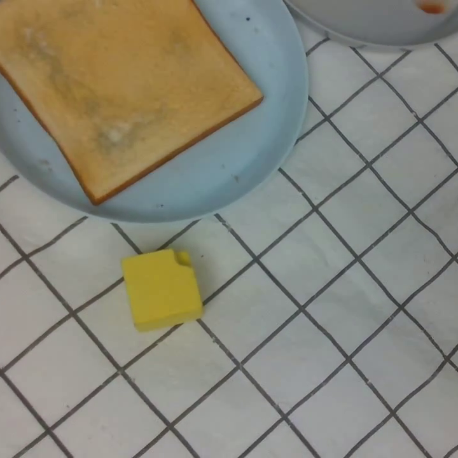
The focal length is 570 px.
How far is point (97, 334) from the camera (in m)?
0.314
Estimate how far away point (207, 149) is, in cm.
34.7
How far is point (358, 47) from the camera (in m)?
0.378
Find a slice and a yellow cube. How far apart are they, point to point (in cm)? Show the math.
Slice: pixel (131, 83), depth ≈ 32.4 cm
Yellow cube: pixel (159, 274), depth ≈ 29.5 cm
Difference across the image ≈ 10.8 cm
Depth difference = 32.4 - 29.5 = 2.9 cm
Total distance = √(difference across the image² + depth difference²) = √(10.8² + 2.9²) = 11.2 cm
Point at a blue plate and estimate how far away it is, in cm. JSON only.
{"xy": [210, 175], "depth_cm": 34.4}
